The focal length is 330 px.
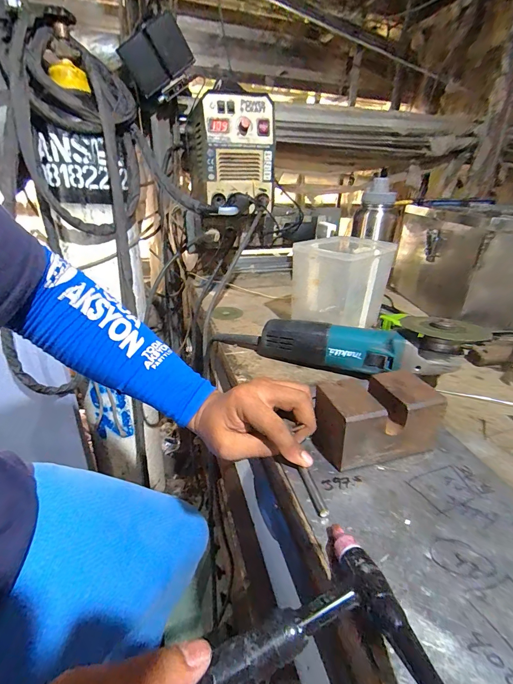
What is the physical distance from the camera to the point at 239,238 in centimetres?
84.3

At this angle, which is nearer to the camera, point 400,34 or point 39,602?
point 39,602

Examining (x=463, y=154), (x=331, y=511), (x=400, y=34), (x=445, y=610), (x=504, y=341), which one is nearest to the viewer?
(x=445, y=610)

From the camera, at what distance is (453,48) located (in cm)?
162.2

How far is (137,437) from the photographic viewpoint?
0.998 metres

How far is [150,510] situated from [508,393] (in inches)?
21.35

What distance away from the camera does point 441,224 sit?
662mm

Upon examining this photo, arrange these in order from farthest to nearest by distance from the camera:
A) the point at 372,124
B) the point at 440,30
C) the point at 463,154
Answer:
the point at 440,30 > the point at 463,154 > the point at 372,124

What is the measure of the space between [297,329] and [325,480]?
9.02 inches

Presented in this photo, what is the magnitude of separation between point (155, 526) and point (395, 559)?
37.1 centimetres

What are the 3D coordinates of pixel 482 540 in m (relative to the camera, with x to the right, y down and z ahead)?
(0.177, 0.155, 0.254)

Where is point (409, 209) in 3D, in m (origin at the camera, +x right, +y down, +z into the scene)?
(0.351, -0.305, 0.754)

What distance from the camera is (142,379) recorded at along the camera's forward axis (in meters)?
0.362

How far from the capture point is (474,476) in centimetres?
30.8

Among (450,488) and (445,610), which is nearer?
(445,610)

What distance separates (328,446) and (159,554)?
31.2 centimetres

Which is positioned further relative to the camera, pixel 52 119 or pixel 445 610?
pixel 52 119

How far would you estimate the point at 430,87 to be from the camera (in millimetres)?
1692

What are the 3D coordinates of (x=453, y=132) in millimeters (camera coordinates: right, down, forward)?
(771, -818, 1289)

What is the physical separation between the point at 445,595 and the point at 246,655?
0.140 meters

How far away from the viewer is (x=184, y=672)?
0.541ft

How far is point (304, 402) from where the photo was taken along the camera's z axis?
321 mm

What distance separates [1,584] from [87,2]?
2.118m
